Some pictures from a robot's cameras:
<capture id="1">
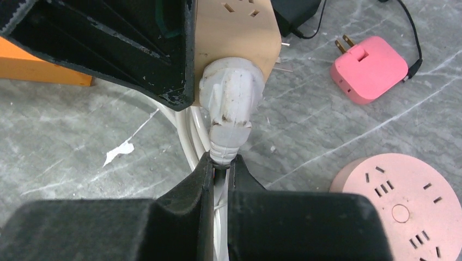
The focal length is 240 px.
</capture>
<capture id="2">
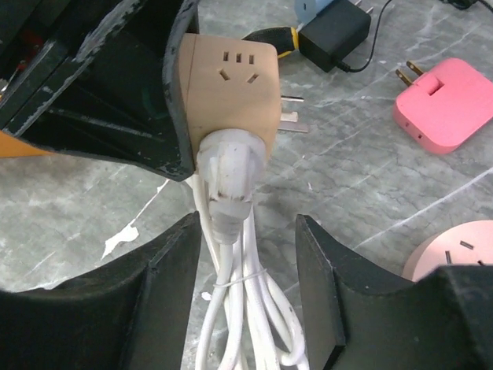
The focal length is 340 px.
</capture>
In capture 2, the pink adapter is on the right.
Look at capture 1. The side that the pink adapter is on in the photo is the right.
